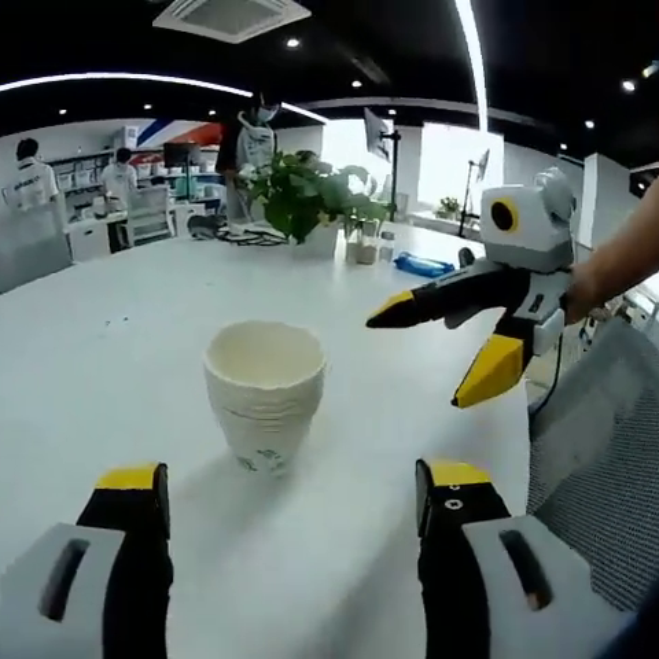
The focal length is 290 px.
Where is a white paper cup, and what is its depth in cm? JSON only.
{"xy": [264, 367], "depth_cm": 20.5}
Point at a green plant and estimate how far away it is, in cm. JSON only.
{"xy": [304, 192], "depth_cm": 67.1}
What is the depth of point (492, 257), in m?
0.20
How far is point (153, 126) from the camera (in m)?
4.26
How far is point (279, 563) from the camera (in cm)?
15.0
